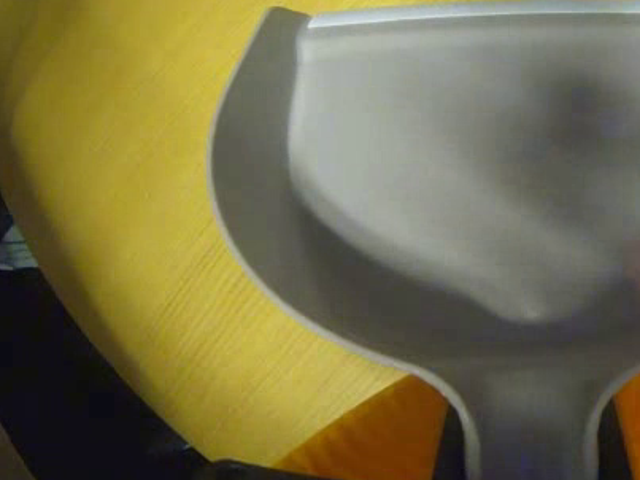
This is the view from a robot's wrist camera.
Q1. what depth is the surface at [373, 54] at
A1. 185 millimeters.

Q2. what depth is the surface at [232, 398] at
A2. 243 millimeters.

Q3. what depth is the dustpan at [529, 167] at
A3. 158 millimeters.

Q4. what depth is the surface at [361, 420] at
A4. 121 millimeters.

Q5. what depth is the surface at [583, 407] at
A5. 105 millimeters.

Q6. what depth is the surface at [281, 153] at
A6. 188 millimeters.

